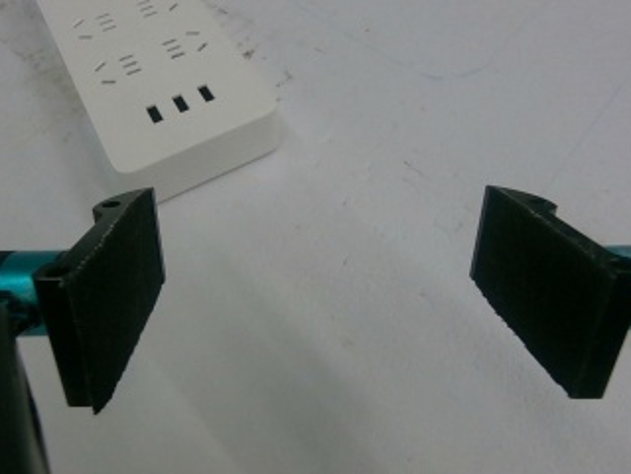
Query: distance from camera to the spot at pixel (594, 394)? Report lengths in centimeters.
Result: Looks like 8.3 centimeters.
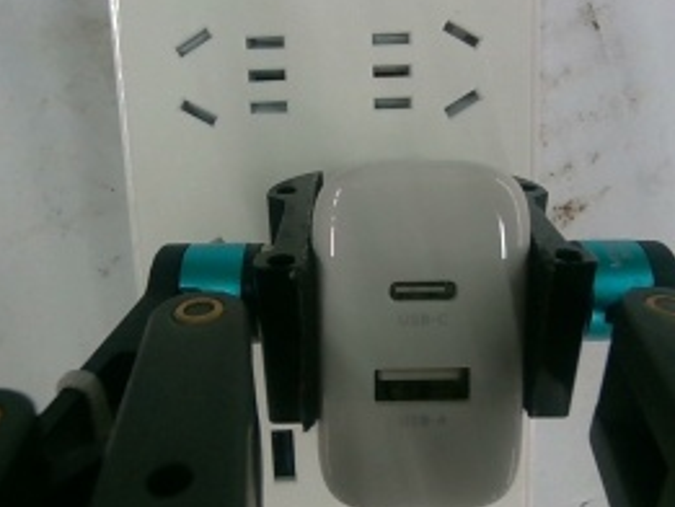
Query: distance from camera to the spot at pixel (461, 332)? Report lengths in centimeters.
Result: Looks like 8.7 centimeters.
